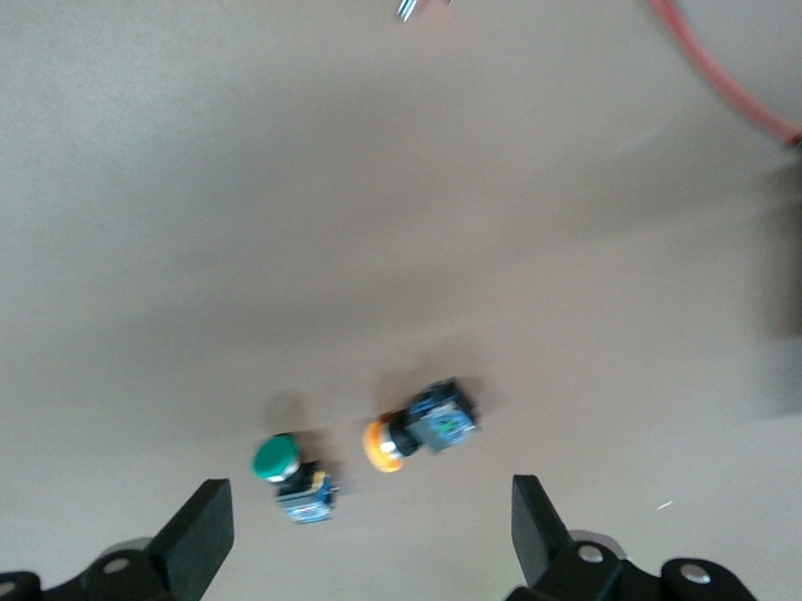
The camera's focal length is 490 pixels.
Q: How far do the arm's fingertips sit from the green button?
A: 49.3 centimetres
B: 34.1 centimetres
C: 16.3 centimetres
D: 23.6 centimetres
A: D
